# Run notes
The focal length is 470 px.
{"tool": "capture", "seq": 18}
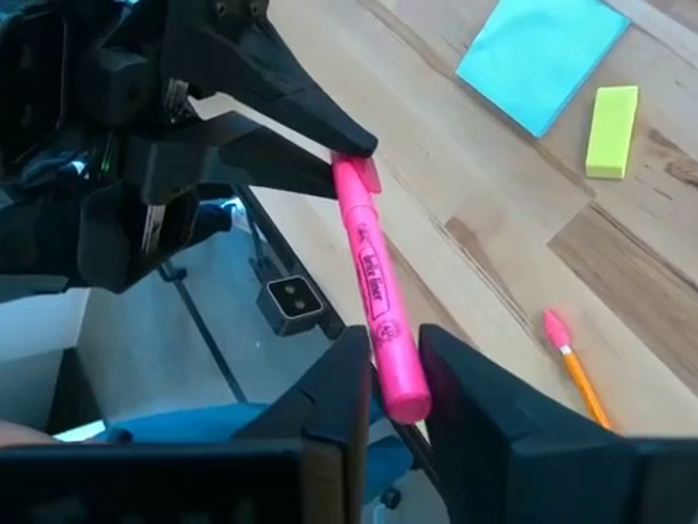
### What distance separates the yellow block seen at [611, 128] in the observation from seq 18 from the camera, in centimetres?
26.4 centimeters

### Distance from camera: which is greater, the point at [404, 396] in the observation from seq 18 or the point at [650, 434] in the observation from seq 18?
The point at [650, 434] in the observation from seq 18

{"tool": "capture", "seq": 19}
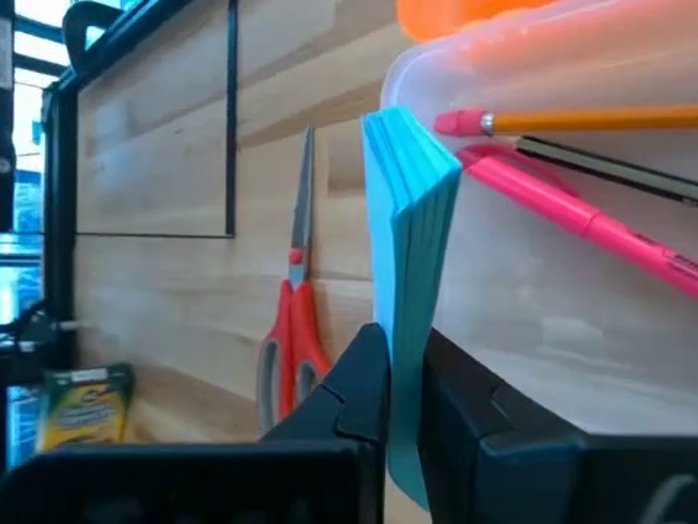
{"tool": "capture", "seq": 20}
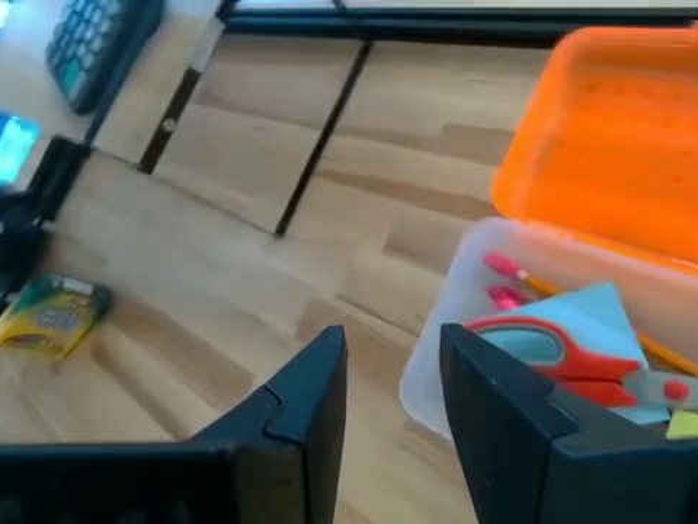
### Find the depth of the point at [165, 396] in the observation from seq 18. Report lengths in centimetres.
276.3 centimeters

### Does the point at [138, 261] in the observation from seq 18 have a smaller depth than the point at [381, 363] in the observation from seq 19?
Nope

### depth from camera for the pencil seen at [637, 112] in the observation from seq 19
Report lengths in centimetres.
16.0 centimeters

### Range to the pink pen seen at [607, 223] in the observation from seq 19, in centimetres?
15.6 centimeters

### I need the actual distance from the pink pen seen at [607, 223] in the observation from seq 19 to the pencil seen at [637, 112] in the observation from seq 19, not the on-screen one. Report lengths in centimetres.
4.1 centimeters

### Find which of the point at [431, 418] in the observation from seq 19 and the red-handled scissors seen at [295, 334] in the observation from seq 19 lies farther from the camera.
The red-handled scissors seen at [295, 334] in the observation from seq 19

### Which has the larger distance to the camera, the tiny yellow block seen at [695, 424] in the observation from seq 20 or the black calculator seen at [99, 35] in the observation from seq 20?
The black calculator

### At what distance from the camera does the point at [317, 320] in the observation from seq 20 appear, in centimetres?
38.1 centimeters

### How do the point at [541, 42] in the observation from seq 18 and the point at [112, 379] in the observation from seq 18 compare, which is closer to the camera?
The point at [541, 42] in the observation from seq 18

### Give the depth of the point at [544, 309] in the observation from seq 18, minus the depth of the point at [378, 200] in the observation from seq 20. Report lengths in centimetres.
-8.2 centimeters

